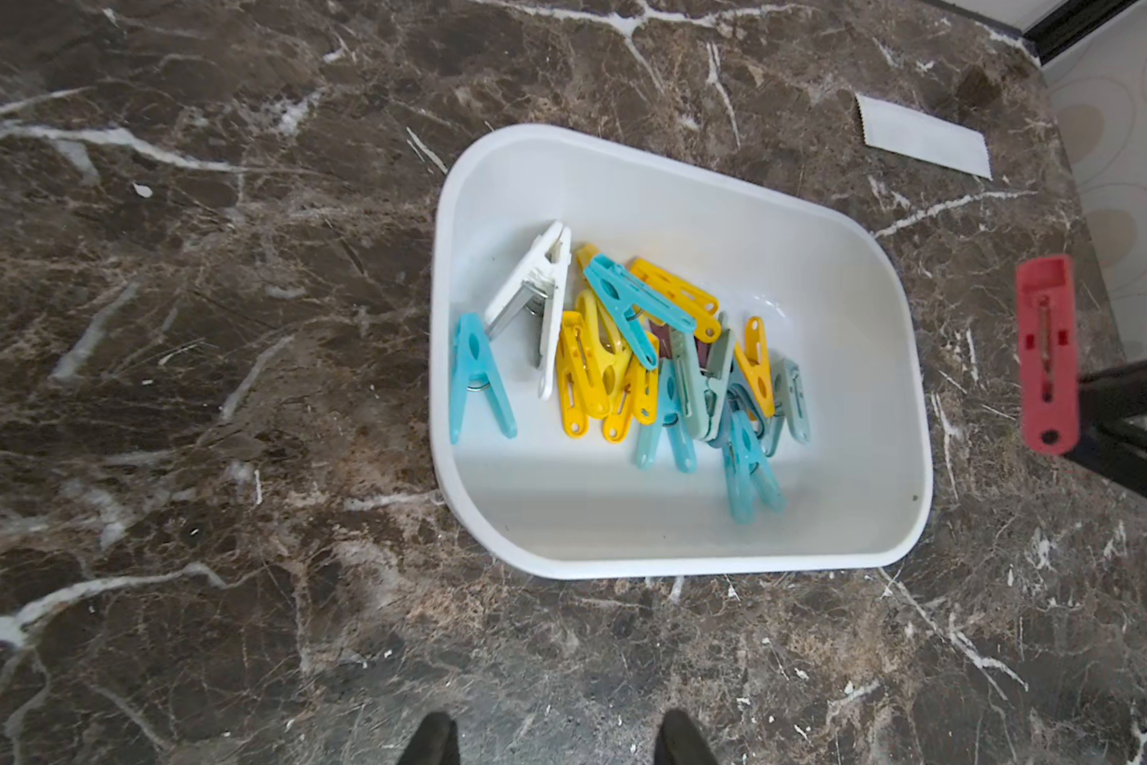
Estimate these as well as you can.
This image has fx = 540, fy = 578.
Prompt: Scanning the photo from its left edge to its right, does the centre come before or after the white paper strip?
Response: before

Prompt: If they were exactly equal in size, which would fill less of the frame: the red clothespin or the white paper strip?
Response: the white paper strip

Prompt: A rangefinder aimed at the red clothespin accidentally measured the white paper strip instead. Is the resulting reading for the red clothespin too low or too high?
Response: too high

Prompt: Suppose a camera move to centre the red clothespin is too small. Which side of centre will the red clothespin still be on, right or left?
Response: right

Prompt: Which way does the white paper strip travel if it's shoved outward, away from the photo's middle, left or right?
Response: right

